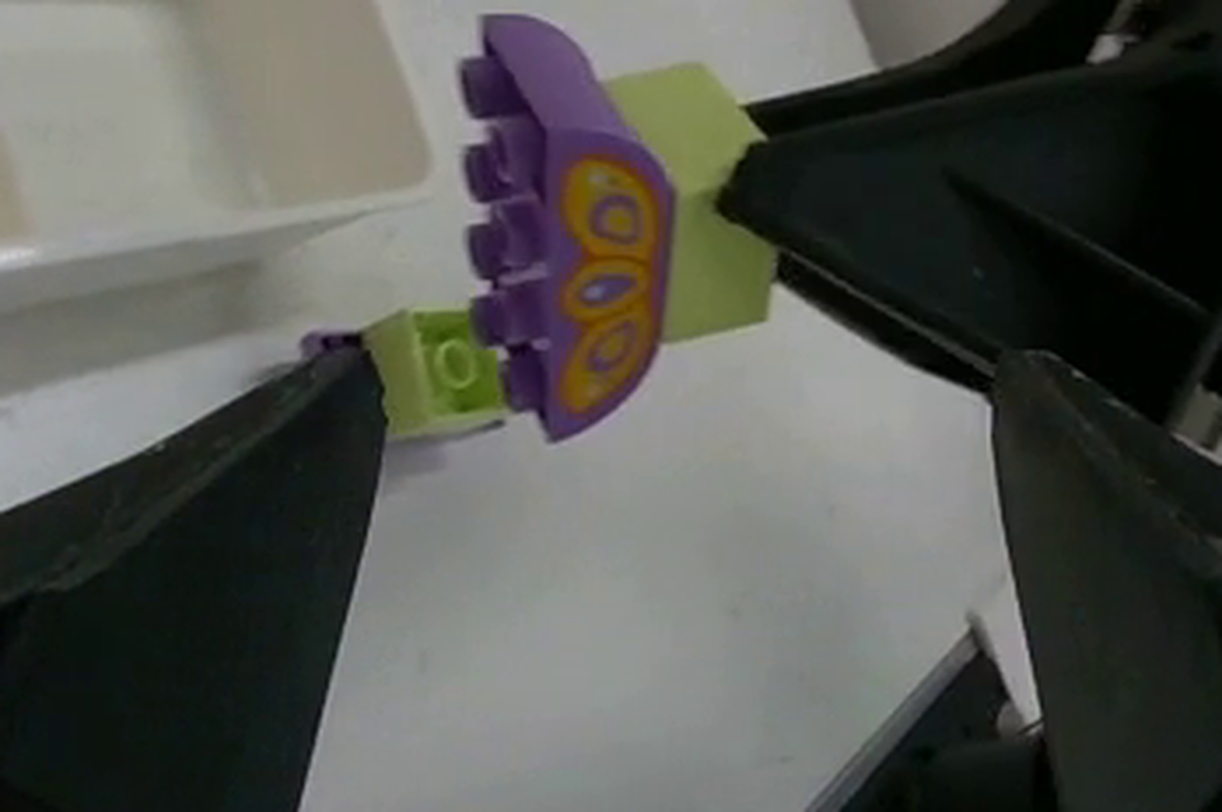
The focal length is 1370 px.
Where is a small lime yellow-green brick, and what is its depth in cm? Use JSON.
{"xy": [684, 113], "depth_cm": 21.7}
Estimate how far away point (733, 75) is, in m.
0.636
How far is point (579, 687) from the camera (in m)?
0.421
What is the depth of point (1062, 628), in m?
0.124
